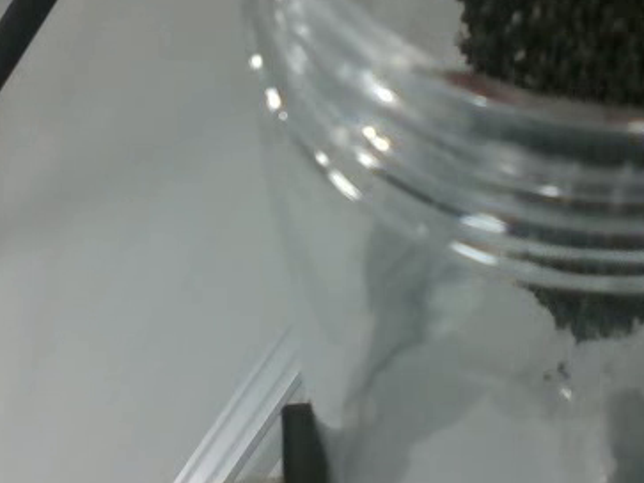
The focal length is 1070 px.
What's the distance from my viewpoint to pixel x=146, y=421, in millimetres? 1132 millimetres
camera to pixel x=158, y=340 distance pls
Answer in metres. 1.179 metres
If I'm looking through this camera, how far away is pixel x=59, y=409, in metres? 1.232 metres
